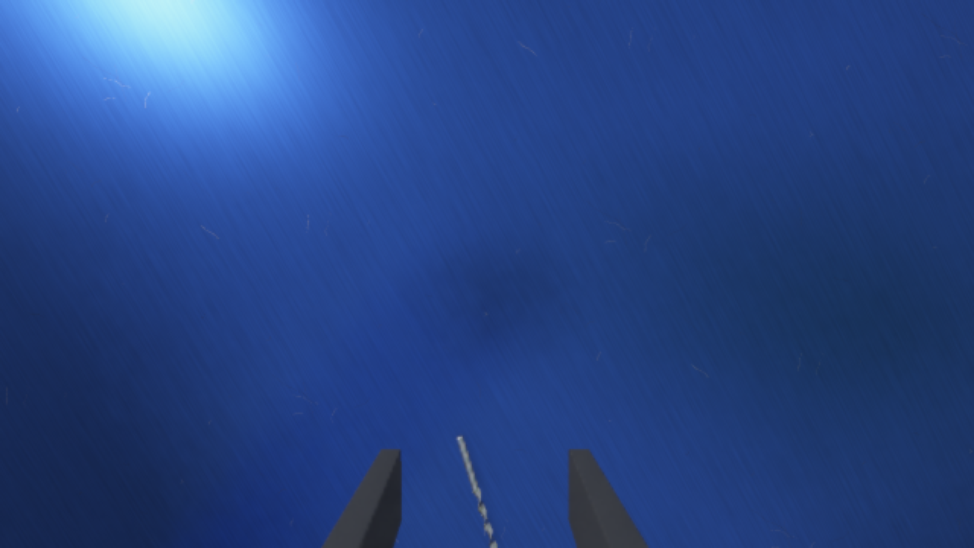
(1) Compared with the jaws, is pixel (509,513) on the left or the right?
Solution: right
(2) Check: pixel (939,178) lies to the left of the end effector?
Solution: no
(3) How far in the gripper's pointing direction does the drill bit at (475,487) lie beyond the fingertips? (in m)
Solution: 0.120 m
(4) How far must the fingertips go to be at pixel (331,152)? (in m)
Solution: 0.189 m
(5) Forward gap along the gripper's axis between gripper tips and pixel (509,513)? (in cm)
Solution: 12.4 cm
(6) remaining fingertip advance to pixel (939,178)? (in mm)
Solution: 118 mm
